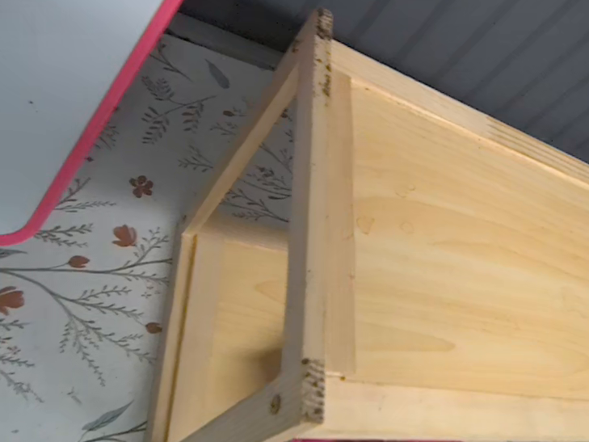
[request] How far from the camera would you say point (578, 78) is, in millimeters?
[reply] 601
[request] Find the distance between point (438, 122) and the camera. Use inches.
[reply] 11.3
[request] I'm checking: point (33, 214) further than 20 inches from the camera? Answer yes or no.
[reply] No.
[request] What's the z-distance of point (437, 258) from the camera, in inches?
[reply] 9.8
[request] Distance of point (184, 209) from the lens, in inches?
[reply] 18.1
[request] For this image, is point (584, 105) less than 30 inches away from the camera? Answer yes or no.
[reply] Yes.
